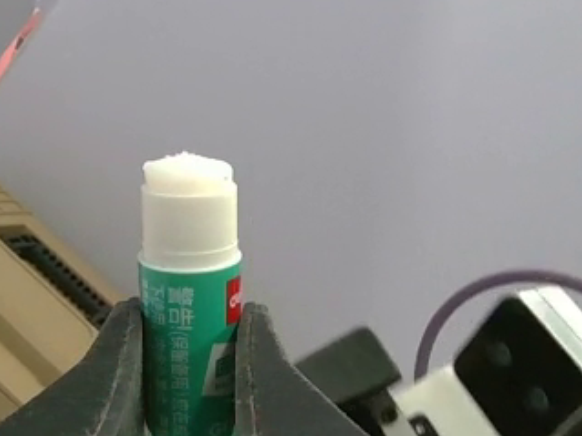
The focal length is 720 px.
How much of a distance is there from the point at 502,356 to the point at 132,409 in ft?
0.593

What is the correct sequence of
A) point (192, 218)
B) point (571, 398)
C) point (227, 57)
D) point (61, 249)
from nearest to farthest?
1. point (192, 218)
2. point (571, 398)
3. point (61, 249)
4. point (227, 57)

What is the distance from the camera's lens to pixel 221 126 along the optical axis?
0.819 metres

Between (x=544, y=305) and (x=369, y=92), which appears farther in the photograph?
(x=369, y=92)

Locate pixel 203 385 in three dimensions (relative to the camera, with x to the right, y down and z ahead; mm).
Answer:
(-17, 32, 135)

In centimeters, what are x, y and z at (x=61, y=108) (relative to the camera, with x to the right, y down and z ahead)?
(-27.9, -13.3, 84.8)

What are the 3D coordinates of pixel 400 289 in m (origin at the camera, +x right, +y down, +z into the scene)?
(0.118, 0.078, 0.792)

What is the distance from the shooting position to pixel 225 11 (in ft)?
2.682

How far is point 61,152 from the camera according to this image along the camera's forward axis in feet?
2.783

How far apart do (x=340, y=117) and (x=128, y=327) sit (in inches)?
27.28

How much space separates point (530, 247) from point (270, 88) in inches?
12.90

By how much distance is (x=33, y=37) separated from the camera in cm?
85.6

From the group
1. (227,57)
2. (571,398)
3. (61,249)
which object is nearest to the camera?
(571,398)

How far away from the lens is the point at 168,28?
2.716 ft

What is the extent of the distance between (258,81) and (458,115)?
22.3 centimetres

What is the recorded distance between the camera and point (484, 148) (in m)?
0.778

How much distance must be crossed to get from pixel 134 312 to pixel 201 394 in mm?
21

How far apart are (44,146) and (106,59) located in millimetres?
131

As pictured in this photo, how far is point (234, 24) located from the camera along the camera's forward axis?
0.816 m

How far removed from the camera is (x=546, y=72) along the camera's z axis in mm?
768

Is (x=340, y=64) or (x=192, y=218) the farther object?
(x=340, y=64)

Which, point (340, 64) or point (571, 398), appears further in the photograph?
point (340, 64)

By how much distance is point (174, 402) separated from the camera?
13.6cm
